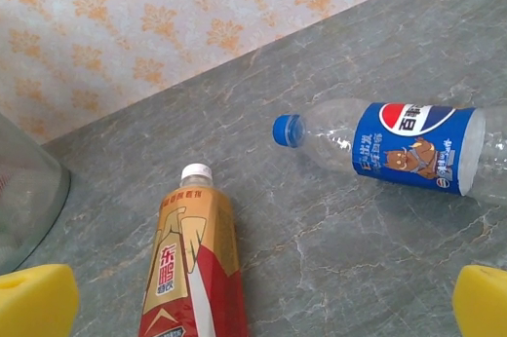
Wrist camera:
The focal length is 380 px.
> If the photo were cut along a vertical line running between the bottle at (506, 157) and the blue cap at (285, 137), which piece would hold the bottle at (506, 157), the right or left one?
right
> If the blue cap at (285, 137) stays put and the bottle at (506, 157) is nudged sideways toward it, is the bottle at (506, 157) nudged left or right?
left
